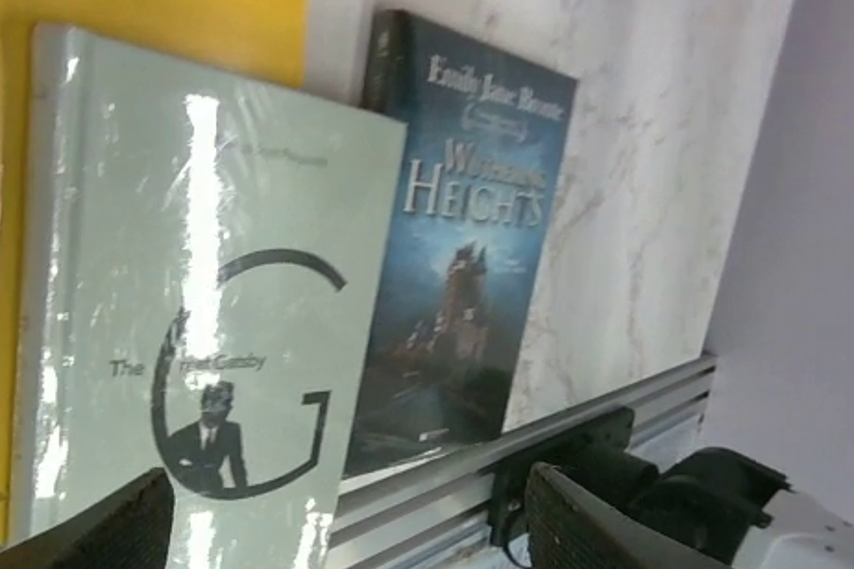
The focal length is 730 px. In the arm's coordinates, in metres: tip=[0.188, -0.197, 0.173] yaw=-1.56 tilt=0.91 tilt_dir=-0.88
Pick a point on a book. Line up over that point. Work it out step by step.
Book: pixel (207, 213)
Where the gripper would land: (77, 351)
Error right in the image ~ 0.050 m
Error up in the image ~ 0.039 m
Image right, in the arm's axes = (cos(yaw), sin(yaw)) = (cos(-1.56), sin(-1.56)) = (0.011, -1.000)
Image up, in the arm's axes = (-sin(yaw), cos(yaw)) = (1.000, 0.011)
Move = error right * image right + error up * image up = 0.050 * (0.011, -1.000) + 0.039 * (1.000, 0.011) = (0.040, -0.050) m
Target = tip + move = (0.188, -0.197) + (0.040, -0.050) = (0.228, -0.247) m
Distance to move = sqrt(0.040**2 + (-0.050)**2) = 0.064 m
Lined up before the move (within 0.02 m)? 0.064 >= 0.02, so no
